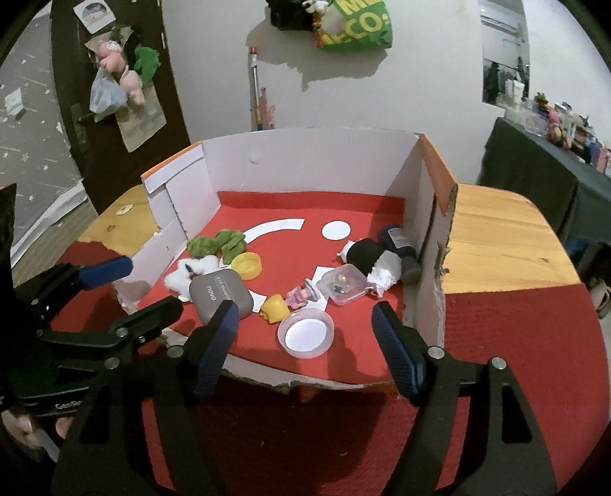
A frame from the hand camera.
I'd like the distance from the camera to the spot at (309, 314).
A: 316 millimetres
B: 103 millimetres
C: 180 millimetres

C

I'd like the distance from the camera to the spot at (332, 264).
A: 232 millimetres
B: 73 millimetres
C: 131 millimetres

A

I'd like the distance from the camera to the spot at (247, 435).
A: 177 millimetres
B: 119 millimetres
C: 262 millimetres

B

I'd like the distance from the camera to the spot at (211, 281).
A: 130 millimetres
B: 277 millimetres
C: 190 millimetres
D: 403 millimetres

C

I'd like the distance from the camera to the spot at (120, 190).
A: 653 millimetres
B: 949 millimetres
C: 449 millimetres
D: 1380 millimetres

B

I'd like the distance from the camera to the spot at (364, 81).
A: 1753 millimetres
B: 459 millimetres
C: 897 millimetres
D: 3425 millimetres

C

